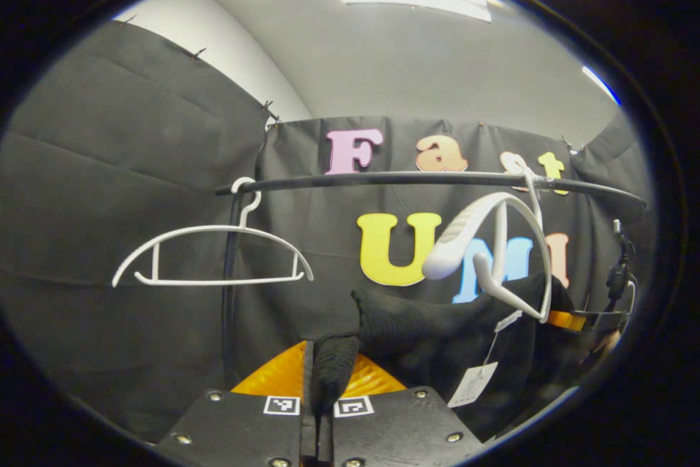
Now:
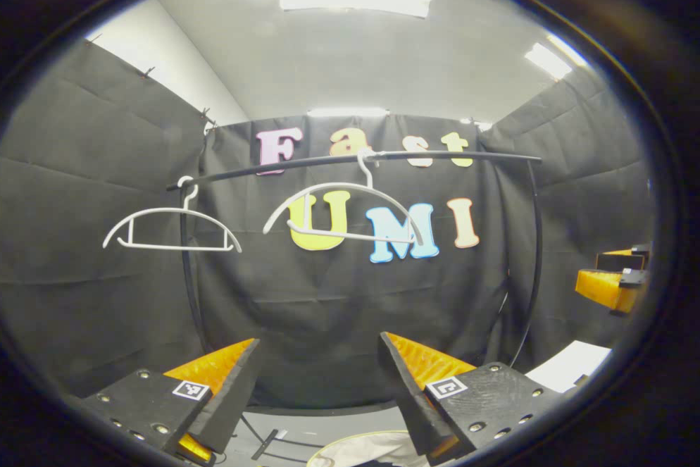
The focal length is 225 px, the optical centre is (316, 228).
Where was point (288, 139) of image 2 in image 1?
[365, 142]
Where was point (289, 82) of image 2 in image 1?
[363, 91]
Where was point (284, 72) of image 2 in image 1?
[358, 80]
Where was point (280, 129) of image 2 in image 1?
[356, 129]
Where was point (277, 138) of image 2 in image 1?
[352, 140]
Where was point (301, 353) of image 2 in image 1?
hidden
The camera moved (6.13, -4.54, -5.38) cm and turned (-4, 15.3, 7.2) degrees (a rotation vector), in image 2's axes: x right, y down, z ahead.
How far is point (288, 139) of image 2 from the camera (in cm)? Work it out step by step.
Match in image 1: (365, 142)
Lens distortion: too large to triangulate
Depth: about 110.1 cm
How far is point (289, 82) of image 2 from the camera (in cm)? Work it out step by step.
Match in image 1: (363, 91)
Lens distortion: too large to triangulate
Depth: about 204.1 cm
